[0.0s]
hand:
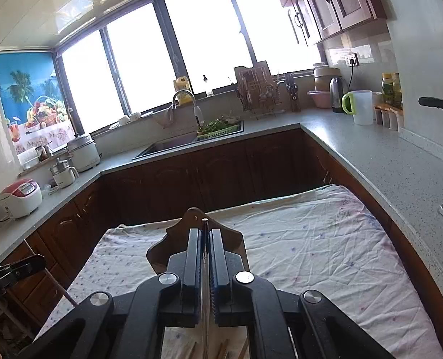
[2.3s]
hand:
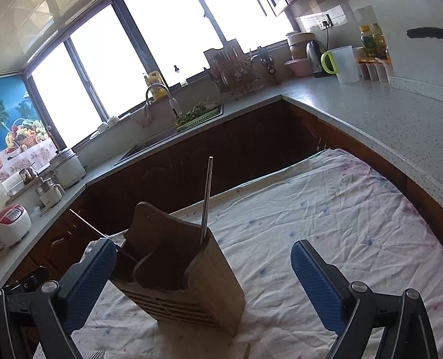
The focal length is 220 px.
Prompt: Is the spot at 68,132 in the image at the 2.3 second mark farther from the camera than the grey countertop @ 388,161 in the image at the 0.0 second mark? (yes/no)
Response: yes

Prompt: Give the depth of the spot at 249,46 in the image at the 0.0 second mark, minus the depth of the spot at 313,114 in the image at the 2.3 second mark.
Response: 1.0m

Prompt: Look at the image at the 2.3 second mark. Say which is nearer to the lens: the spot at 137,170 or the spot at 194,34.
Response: the spot at 137,170

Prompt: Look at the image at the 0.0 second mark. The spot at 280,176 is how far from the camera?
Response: 1.4m

